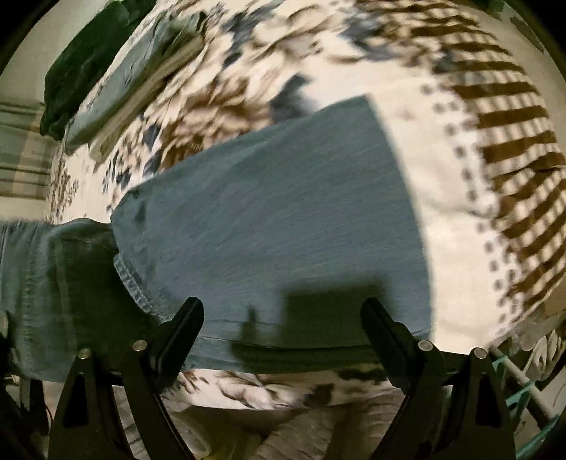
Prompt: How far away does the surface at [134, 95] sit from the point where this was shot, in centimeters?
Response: 27.0 cm

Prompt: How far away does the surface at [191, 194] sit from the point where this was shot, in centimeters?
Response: 21.9 cm

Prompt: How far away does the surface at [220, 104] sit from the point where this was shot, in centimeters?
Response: 22.5 cm

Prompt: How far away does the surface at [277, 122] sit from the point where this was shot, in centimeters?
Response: 19.8 cm

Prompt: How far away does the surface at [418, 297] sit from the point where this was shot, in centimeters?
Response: 16.2 cm

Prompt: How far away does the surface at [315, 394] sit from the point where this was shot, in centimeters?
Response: 21.7 cm

